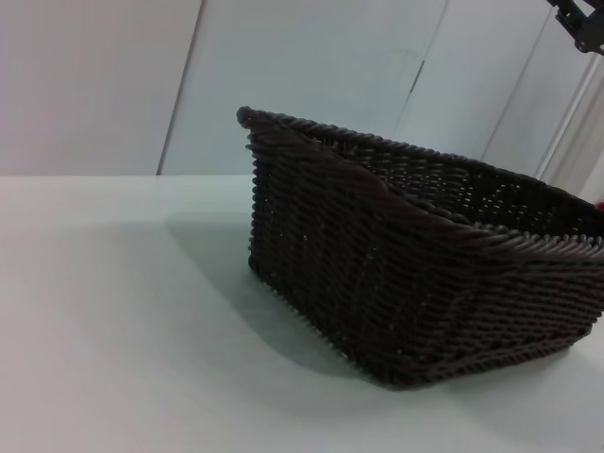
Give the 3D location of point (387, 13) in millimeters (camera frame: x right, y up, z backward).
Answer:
(102, 241, -647)

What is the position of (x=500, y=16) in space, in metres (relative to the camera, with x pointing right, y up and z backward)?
(0.305, 0.317, -0.864)

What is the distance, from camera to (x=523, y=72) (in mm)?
1030

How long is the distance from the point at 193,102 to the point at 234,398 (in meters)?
0.303

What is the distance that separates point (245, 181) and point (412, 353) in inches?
12.72

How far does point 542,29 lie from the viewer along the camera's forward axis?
1005 mm

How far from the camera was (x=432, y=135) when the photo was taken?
882 millimetres

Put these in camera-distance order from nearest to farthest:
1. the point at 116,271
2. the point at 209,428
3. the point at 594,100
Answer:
1. the point at 209,428
2. the point at 116,271
3. the point at 594,100

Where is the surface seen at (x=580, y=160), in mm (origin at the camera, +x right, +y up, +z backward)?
(1064, 254, -2167)

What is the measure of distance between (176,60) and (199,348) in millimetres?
265

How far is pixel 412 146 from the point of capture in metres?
0.480

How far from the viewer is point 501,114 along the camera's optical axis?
3.433 ft

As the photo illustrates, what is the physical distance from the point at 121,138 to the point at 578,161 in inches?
82.38

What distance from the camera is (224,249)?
0.425 m

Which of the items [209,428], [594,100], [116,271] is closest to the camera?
[209,428]

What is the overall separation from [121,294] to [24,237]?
0.247 feet

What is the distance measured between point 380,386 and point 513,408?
92 mm

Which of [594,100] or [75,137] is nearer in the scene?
[75,137]

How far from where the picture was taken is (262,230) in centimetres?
37.6

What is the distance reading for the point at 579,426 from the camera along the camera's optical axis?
36.3 centimetres

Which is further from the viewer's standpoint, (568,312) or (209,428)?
(568,312)

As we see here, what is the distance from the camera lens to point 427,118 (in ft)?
2.767

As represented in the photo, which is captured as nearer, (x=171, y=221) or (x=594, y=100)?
(x=171, y=221)
